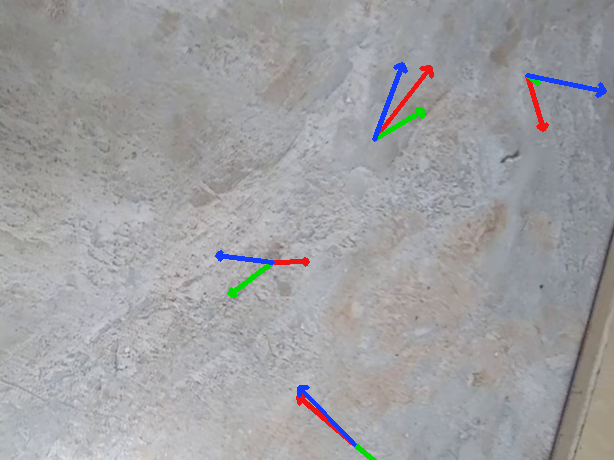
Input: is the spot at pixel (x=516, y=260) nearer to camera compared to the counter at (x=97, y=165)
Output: no
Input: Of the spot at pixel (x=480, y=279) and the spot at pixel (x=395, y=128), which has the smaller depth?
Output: Going with the spot at pixel (x=395, y=128).
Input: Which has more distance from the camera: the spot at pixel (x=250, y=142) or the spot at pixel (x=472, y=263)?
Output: Farther: the spot at pixel (x=472, y=263)
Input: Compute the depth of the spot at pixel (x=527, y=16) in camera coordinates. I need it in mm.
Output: Close to 264 mm.
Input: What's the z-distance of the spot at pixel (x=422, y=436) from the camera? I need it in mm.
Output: That's 268 mm.
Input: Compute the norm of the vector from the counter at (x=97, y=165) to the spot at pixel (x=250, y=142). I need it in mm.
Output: ~52 mm
